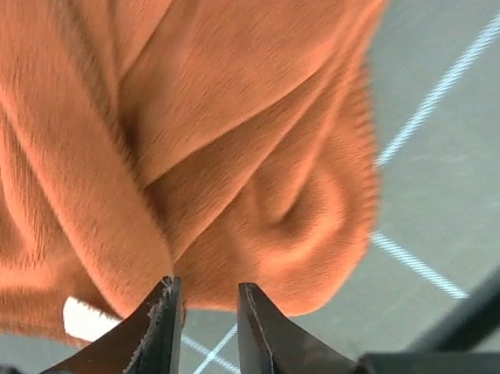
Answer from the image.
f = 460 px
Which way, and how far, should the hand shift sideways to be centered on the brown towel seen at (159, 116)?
left: 0.7 inches

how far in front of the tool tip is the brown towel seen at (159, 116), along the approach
around 2.2 inches

